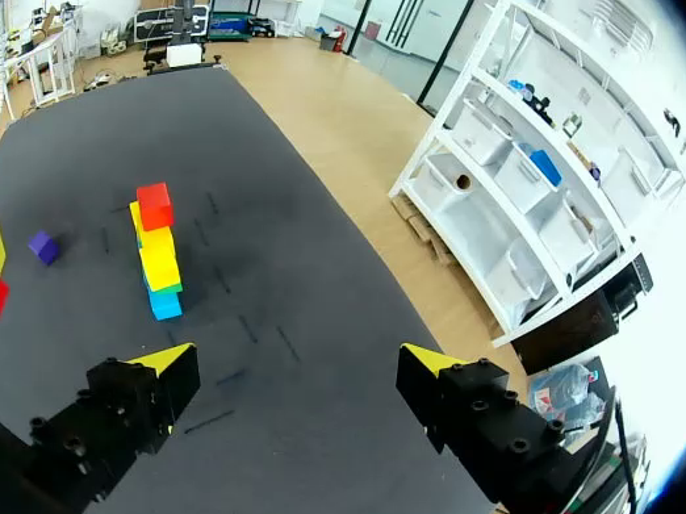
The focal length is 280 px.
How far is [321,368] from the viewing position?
293mm

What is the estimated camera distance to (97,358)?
0.194 metres

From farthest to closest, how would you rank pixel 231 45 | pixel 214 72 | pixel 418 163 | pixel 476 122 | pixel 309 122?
1. pixel 231 45
2. pixel 309 122
3. pixel 418 163
4. pixel 476 122
5. pixel 214 72

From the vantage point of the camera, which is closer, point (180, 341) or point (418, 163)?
point (180, 341)

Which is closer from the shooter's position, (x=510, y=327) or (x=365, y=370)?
(x=365, y=370)

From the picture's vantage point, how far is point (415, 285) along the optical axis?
1.380 m

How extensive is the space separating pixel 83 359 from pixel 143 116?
47.6 cm

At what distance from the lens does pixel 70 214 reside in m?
0.250

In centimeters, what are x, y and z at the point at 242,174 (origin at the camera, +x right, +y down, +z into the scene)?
(-15.7, -13.2, 40.6)

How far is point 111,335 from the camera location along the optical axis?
0.214 m

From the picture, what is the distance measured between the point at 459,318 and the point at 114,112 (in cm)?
161.1

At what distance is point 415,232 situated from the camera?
1592 millimetres

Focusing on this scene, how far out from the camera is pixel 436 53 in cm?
235.0

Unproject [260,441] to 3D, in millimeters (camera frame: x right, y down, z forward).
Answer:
(-76, 186, 226)

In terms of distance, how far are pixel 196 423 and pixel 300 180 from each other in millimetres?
381

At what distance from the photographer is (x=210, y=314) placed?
0.278 metres

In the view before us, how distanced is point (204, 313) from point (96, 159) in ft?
1.156

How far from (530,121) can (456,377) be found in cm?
131.2

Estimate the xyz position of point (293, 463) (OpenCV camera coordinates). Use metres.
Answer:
(-0.043, 0.212, 0.224)

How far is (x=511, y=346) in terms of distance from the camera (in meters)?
1.405

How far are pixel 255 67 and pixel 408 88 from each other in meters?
1.805

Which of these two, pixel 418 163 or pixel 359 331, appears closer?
pixel 359 331

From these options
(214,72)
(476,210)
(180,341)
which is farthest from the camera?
(476,210)
